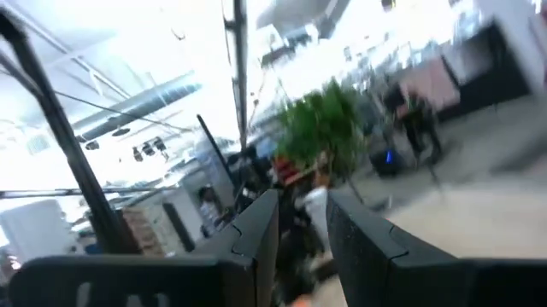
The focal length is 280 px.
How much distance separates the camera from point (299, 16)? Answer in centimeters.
404.0 cm
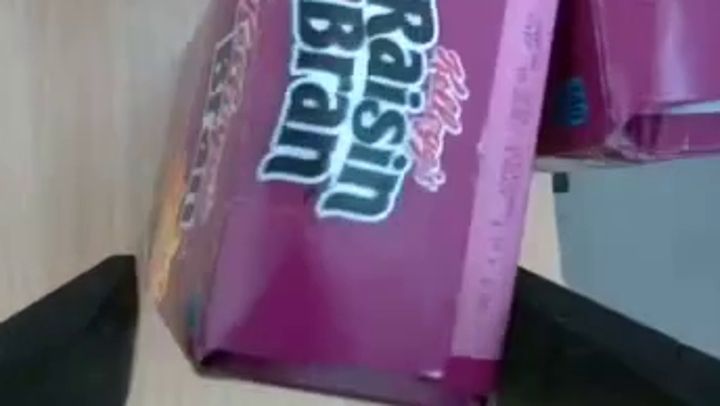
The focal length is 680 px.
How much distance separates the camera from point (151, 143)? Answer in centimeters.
19.2 cm
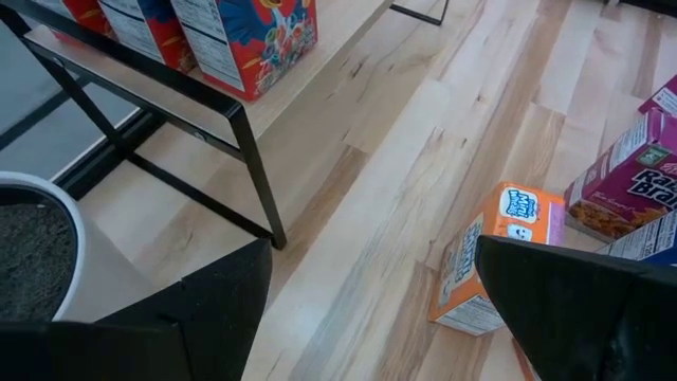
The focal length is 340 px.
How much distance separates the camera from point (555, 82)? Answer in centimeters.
44.4 cm
